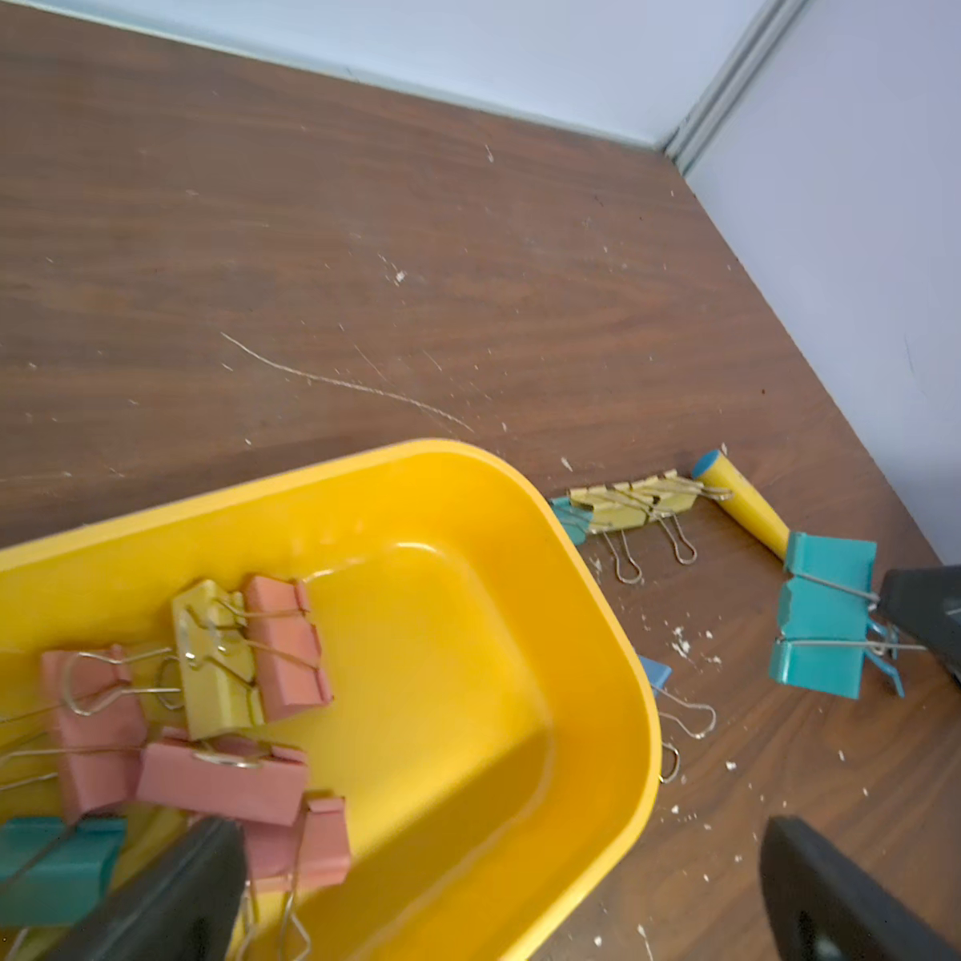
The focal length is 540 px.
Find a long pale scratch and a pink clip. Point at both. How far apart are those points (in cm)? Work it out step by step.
Long pale scratch: pixel (250, 351), depth ~ 28.5 cm
Pink clip: pixel (245, 782), depth ~ 18.1 cm
Offset in the image plane ~ 17.1 cm
Depth offset = 28.5 - 18.1 = 10.4 cm
Total distance = sqrt(offset in the image plane**2 + depth offset**2) = sqrt(17.1**2 + 10.4**2) = 20.0 cm
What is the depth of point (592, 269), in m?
0.465
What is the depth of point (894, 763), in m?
0.367
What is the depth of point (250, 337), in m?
0.289
